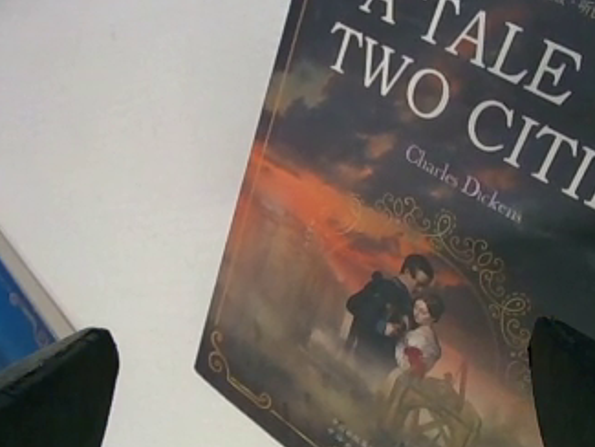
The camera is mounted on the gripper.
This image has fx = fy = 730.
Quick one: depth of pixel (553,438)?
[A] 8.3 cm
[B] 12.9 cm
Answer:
[B] 12.9 cm
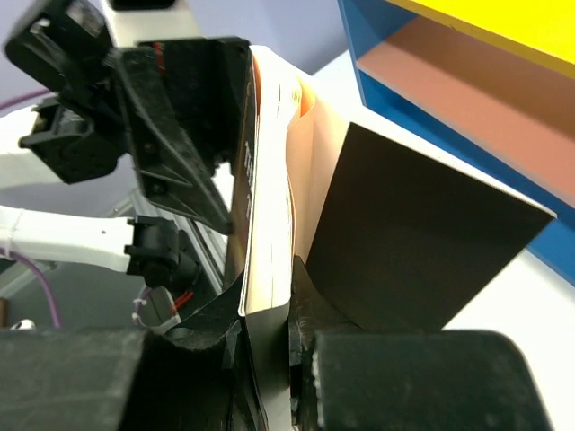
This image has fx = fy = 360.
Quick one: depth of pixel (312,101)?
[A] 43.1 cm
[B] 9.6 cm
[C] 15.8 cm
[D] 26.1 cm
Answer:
[C] 15.8 cm
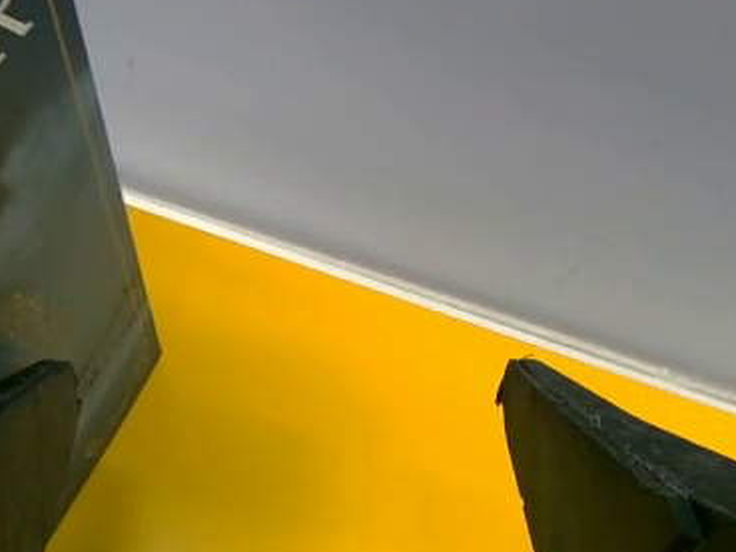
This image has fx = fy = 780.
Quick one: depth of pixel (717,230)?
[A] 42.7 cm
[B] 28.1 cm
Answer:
[A] 42.7 cm
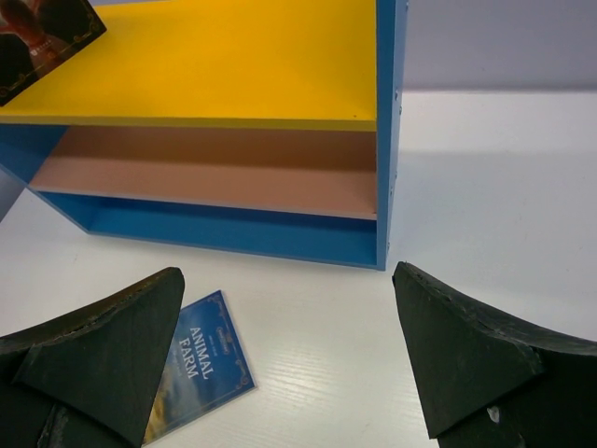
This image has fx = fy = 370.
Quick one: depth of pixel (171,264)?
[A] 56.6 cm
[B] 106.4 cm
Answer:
[A] 56.6 cm
